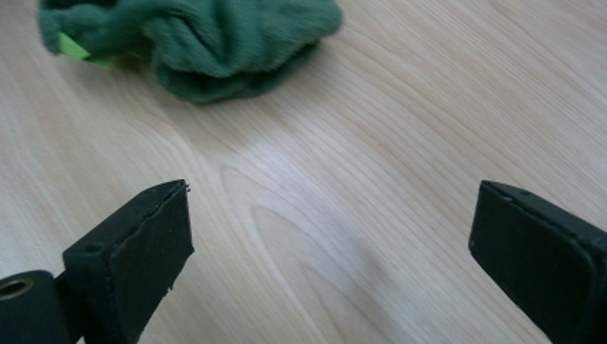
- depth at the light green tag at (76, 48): 151 mm
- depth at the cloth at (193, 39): 134 mm
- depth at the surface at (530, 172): 174 mm
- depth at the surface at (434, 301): 145 mm
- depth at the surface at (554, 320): 66 mm
